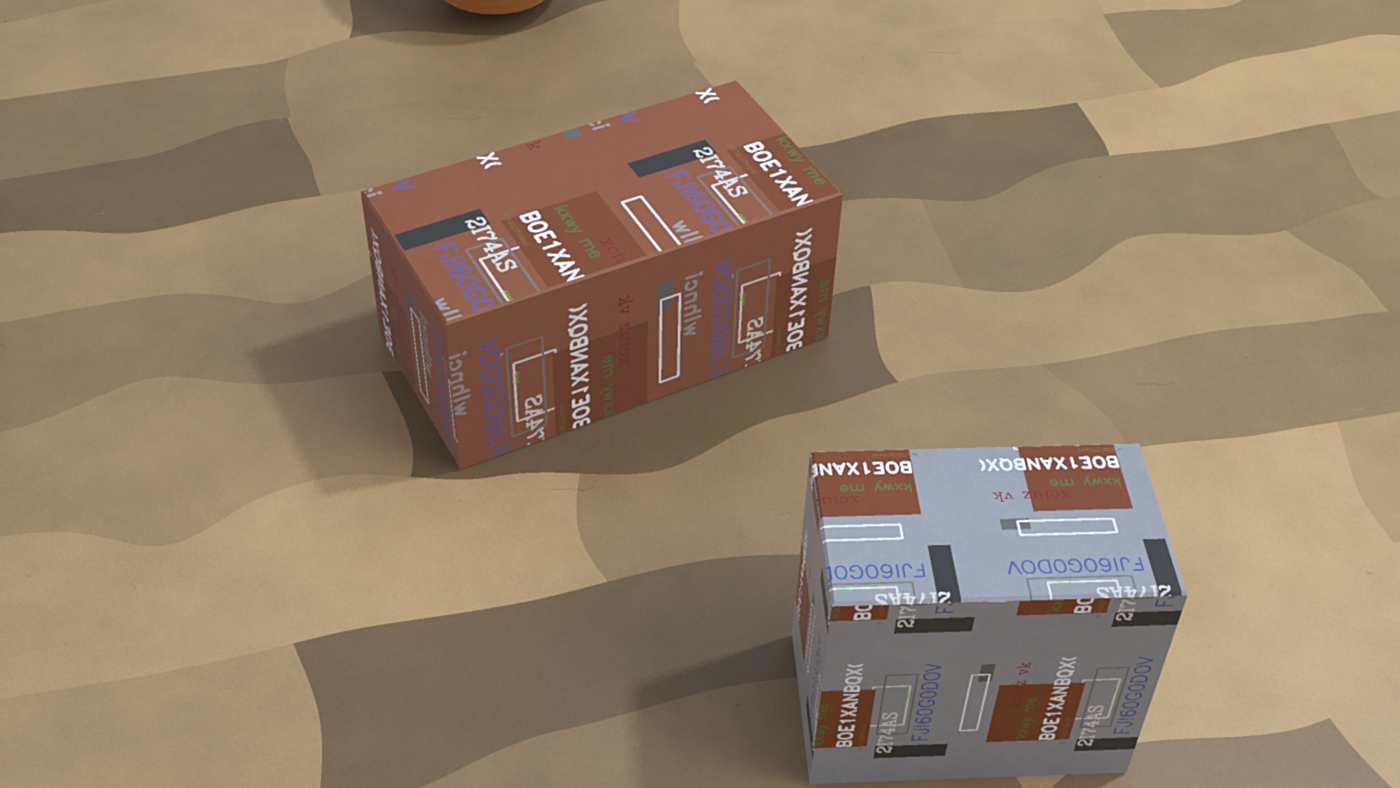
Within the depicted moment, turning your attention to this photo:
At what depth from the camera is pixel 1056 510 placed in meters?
0.460

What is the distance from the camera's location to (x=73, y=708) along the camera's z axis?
0.505 meters

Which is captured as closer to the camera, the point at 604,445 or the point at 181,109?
the point at 604,445

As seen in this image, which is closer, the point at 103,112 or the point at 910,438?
the point at 910,438

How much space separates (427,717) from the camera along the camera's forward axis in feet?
1.661

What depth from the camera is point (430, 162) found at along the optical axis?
27.01 inches

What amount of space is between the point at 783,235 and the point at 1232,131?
0.237 metres

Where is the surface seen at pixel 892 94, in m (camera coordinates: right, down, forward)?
(0.078, -0.121, 0.725)

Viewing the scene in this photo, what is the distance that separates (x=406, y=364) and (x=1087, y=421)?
22.7cm

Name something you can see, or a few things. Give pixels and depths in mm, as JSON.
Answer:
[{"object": "box", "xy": [601, 267], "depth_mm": 547}]

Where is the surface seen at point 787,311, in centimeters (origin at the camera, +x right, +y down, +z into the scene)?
(2.9, -2.8, 60.1)

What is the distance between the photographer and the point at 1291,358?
24.41 inches

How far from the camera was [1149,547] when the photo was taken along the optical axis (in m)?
0.452

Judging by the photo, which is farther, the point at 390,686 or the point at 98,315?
the point at 98,315

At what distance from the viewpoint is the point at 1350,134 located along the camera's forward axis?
0.713 metres

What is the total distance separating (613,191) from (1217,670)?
0.775 feet

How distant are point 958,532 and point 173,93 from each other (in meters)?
0.409

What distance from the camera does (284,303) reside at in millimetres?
627
